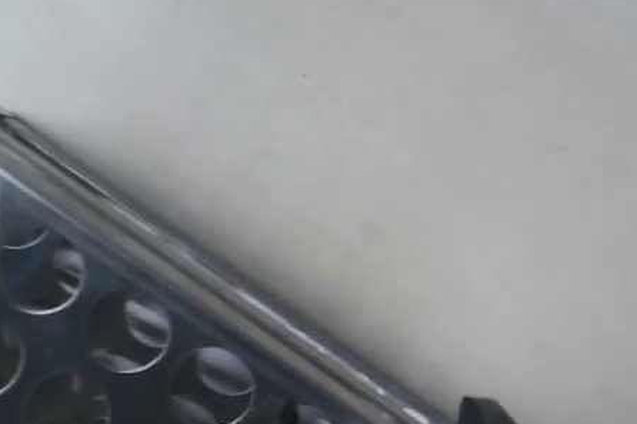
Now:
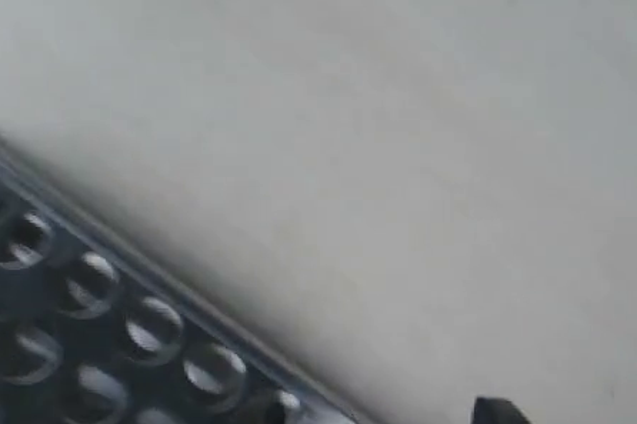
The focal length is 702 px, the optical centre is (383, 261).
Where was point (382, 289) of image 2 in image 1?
[490, 284]
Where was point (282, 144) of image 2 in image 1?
[362, 119]
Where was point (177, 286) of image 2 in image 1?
[238, 322]
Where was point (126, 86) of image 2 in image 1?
[179, 64]
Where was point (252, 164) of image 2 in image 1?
[328, 146]
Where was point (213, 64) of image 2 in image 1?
[276, 28]
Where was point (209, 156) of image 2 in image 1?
[278, 139]
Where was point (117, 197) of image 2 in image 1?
[179, 196]
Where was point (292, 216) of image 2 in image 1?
[378, 204]
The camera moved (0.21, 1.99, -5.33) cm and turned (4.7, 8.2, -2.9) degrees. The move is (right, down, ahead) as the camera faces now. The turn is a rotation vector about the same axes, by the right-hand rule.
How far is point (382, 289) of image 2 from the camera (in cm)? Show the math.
Match in image 1: (490, 284)
Lens distortion: small
Corrected for the turn = (490, 284) rotated by (-4.7, -8.2, 2.9) degrees = (386, 344)
Shift in y = 344 − 289 = 55 px
Pixels from centre = 344 − 261 = 83 px
Depth = (focal length × move down − pixels from centre × move ahead) / shift = (702 × 1.99 − 83 × (-5.33)) / 55 = (1396.98 − (-442.39)) / 55 = 1839.37 / 55 = 33.4 cm
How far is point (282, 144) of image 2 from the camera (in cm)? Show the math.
Match in image 1: (362, 119)
Lens distortion: small
Corrected for the turn = (362, 119) rotated by (-4.7, -8.2, 2.9) degrees = (267, 173)
Shift in y = 173 − 144 = 29 px
Pixels from centre = 173 − 261 = -88 px
Depth = (focal length × move down − pixels from centre × move ahead) / shift = (702 × 1.99 − (-88) × (-5.33)) / 29 = (1396.98 − 469.04) / 29 = 927.94 / 29 = 32.0 cm
